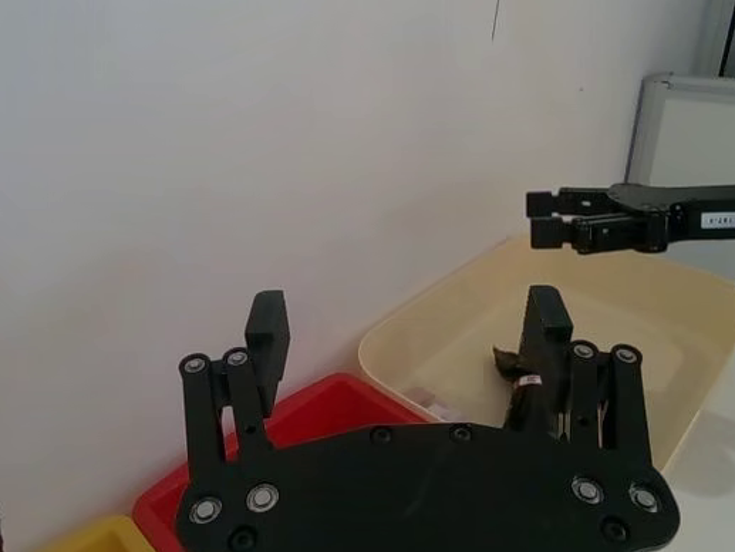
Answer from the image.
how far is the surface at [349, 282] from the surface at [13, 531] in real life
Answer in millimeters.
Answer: ~274 mm
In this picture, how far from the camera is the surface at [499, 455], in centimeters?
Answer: ~11.5 cm
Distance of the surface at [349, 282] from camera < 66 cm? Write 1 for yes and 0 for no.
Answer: 1
